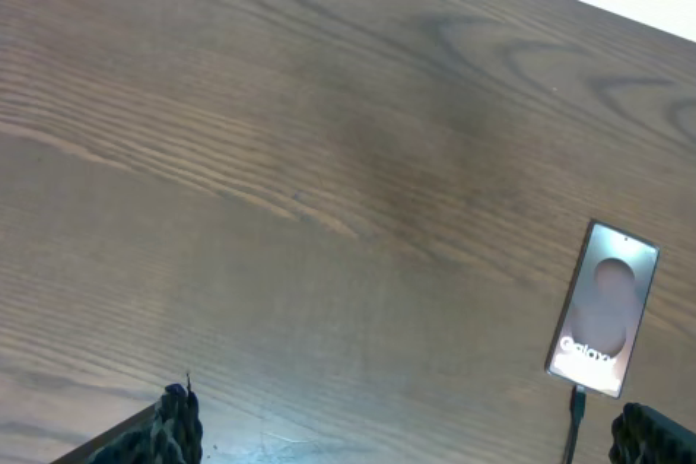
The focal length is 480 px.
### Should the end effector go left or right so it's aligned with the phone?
right

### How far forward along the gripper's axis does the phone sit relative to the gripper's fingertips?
33.2cm

